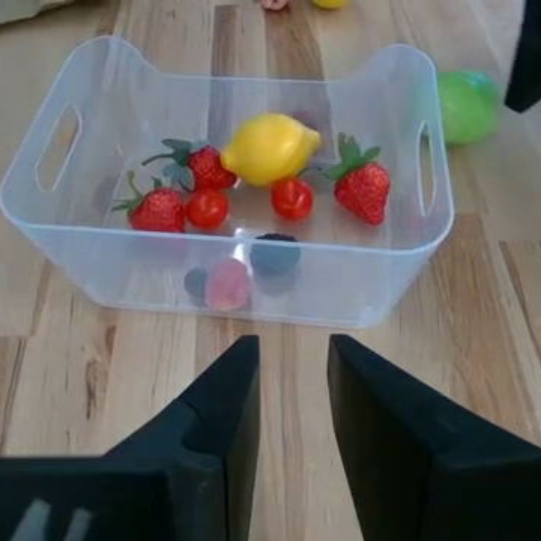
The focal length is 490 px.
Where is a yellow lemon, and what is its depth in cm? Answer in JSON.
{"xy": [269, 148], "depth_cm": 27.6}
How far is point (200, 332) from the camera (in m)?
0.26
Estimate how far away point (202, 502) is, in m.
0.05
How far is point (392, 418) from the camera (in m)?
0.07
